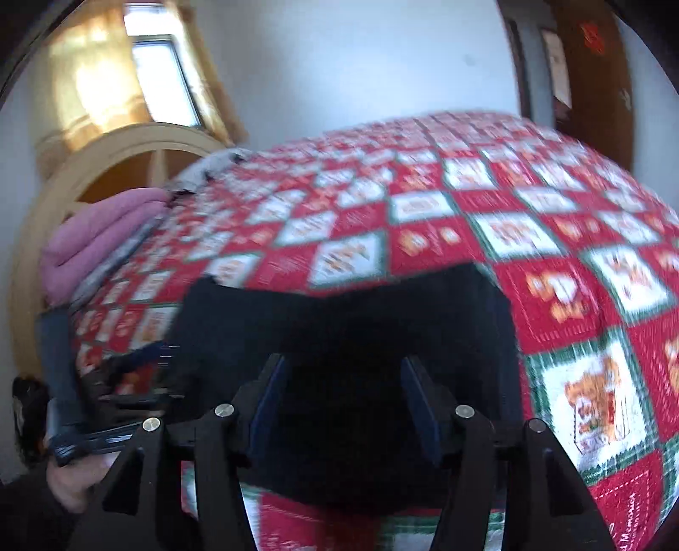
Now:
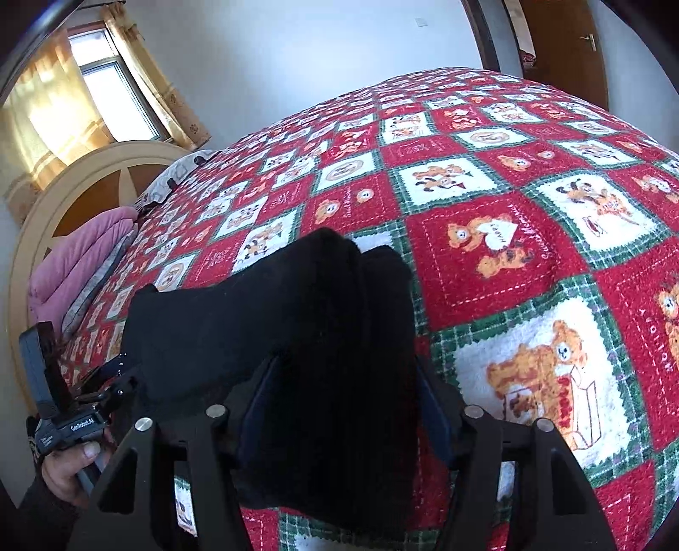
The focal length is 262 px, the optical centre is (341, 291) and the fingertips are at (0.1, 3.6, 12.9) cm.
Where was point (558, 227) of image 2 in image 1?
[605, 292]
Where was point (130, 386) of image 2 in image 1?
[191, 387]
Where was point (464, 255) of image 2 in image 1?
[541, 302]
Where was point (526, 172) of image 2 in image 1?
[579, 241]
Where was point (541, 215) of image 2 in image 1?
[593, 280]
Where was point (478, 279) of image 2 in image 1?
[553, 321]
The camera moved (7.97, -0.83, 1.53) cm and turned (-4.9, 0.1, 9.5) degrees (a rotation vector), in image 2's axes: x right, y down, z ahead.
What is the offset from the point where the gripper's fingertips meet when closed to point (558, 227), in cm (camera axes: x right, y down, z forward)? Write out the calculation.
Same point in image 1: (605, 292)
Lens distortion: too large to triangulate
Depth by eye ≈ 11.1 cm
Right of the camera ≈ 12.8 cm
Down from the camera ≈ -3.8 cm
Offset = (right, down, depth) - fingertips = (12.8, -3.8, 11.1) - (0.1, 3.6, 12.9) = (12.7, -7.4, -1.8) cm
Between the fingers? no
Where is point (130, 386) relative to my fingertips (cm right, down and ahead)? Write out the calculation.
Same point in image 1: (191, 387)
Lens distortion: too large to triangulate
Depth by eye ≈ 15.6 cm
Right of the camera ≈ -17.9 cm
Down from the camera ≈ 8.0 cm
Offset = (right, down, depth) - fingertips = (-17.9, 8.0, 15.6) - (0.1, 3.6, 12.9) = (-18.0, 4.4, 2.7) cm
Between the fingers? no
